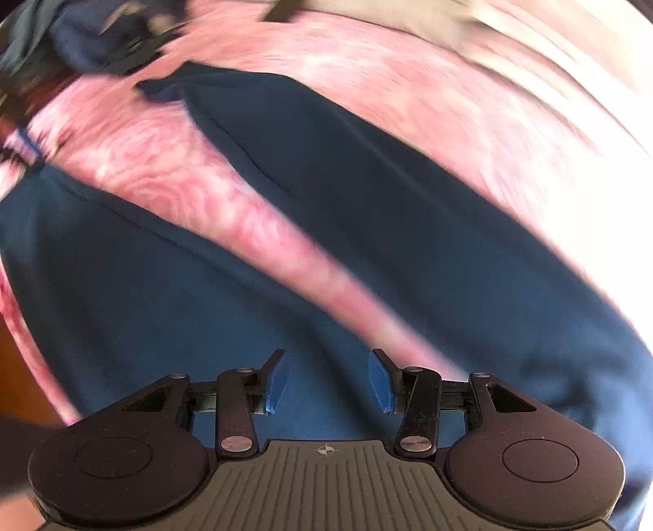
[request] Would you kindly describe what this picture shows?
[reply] A black gripper with two blue-padded fingers is positioned over dark blue fabric spread on a fluffy pink surface, with more fabric items in the background.
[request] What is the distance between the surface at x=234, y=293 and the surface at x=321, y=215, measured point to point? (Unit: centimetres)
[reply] 8.5cm
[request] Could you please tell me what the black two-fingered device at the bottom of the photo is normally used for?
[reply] It is normally used for gripping and picking up objects.
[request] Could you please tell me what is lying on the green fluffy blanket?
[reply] The fluffy blanket is pink, not green; dark blue fabric lies on it.
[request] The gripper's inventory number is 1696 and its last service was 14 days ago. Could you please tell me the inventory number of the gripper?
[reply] It is 1696.
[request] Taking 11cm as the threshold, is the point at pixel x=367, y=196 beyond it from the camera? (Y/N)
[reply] Y
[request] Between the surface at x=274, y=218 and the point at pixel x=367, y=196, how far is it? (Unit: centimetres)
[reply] 7.4cm
